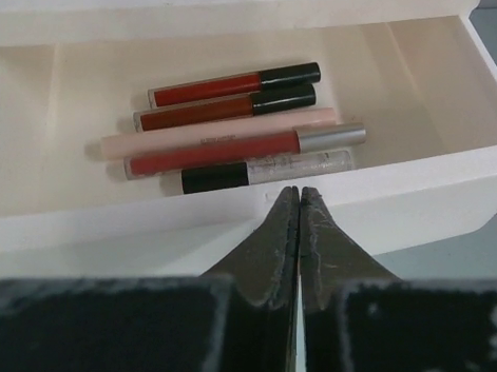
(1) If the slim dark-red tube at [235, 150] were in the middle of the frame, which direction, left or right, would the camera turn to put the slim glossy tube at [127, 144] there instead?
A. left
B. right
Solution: A.
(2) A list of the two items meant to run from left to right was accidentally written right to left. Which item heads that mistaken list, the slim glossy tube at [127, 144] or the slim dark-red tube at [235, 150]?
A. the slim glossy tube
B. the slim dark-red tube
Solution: B.
